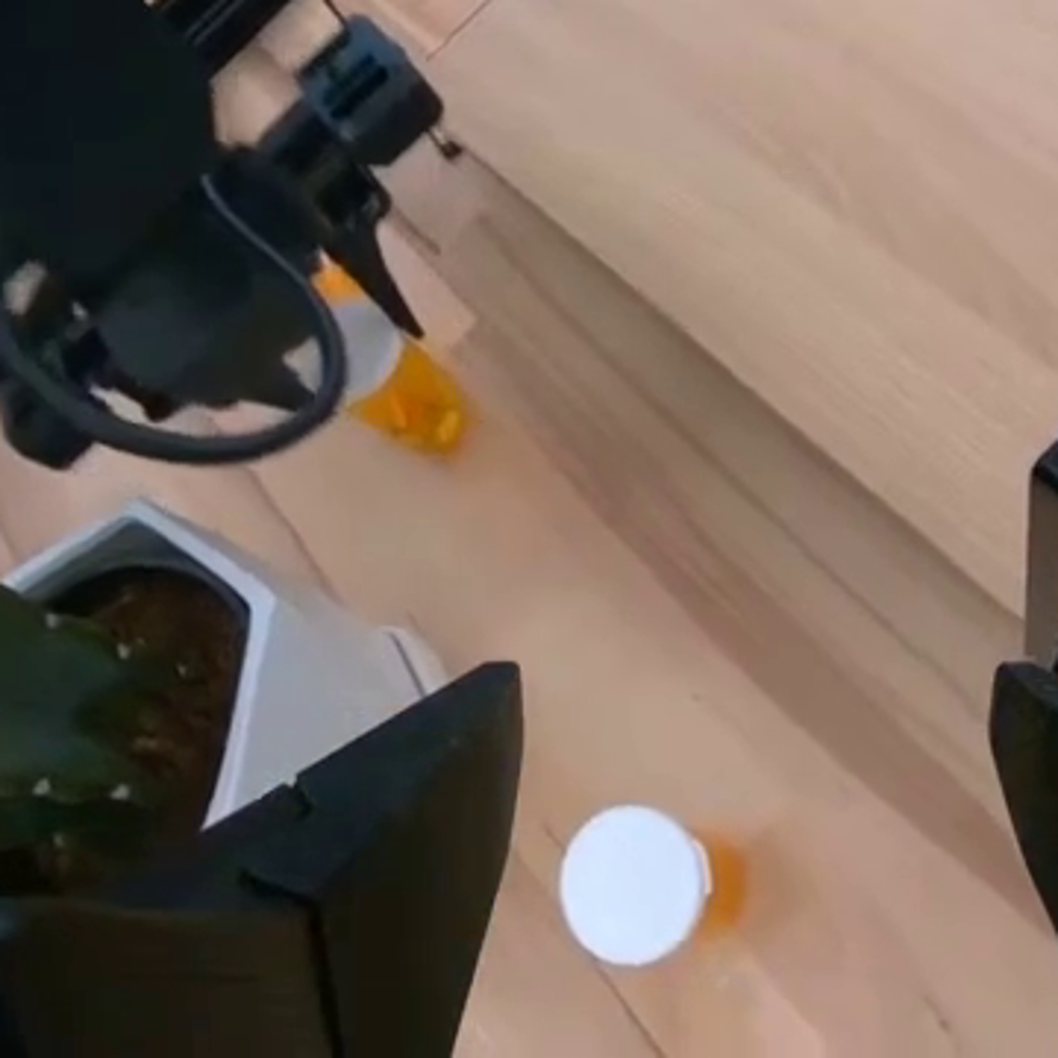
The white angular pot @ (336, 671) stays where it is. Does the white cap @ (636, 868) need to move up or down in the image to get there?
up
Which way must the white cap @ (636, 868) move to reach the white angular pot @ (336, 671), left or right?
left
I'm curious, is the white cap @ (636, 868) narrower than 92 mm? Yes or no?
yes
